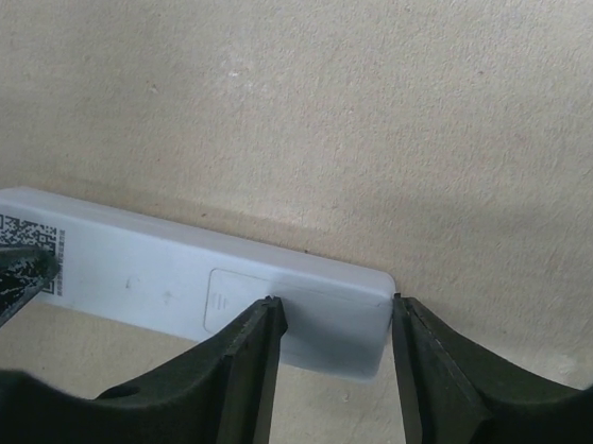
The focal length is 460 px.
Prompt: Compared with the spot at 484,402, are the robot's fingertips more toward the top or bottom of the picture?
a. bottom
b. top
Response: b

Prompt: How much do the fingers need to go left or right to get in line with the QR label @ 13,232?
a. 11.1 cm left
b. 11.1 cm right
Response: a

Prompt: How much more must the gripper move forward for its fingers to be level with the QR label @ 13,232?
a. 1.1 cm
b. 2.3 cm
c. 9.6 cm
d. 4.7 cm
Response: b

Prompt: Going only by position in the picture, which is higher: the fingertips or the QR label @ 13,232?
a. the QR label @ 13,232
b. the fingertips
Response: a

